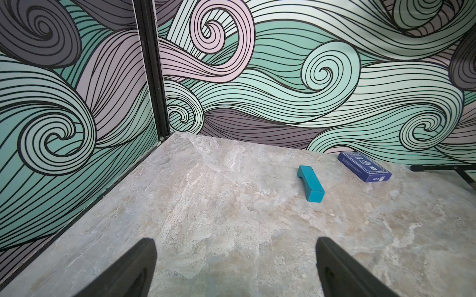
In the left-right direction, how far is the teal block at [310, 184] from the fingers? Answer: 5.5 in to the right to line up with the teal block at [310, 184].
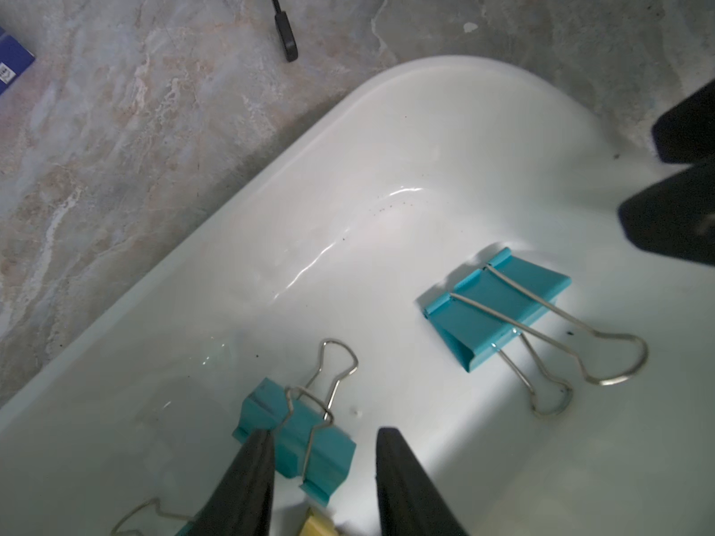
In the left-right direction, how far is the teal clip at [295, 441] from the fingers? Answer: 0.5 in to the left to line up with the teal clip at [295, 441].
